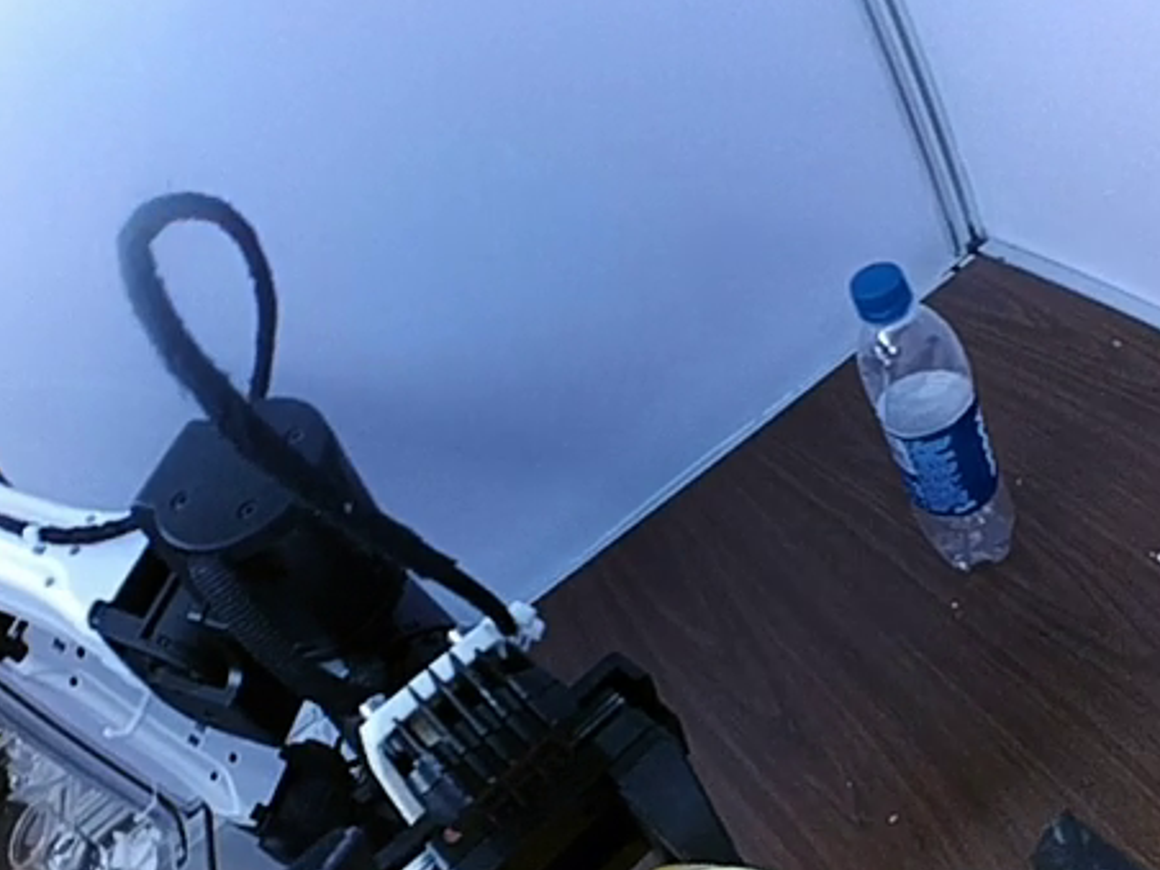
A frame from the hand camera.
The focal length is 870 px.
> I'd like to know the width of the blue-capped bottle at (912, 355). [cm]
5.6 cm
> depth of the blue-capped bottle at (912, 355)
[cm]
45.6 cm
